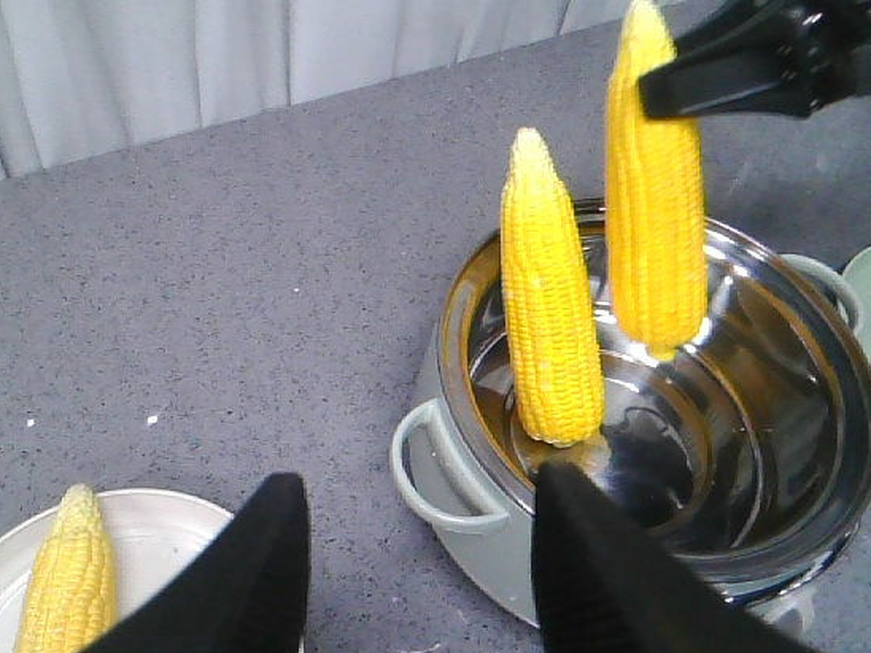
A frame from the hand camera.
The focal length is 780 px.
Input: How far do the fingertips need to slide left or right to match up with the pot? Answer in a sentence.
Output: Compared with the fingertips, the pot sits off to the side by 0.193 meters right.
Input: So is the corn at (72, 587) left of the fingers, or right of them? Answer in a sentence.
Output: Aligning the TCP with the corn at (72, 587) requires a shift to the left.
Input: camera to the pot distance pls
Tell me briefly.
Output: Measured from the camera, the pot is 0.466 meters away.
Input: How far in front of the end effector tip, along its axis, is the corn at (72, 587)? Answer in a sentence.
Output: The fingertips would come level with the corn at (72, 587) after a forward move of 0.217 meters.
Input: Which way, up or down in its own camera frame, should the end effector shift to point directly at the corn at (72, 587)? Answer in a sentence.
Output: Seen from the hand camera, aiming at the corn at (72, 587) calls for a shift down.
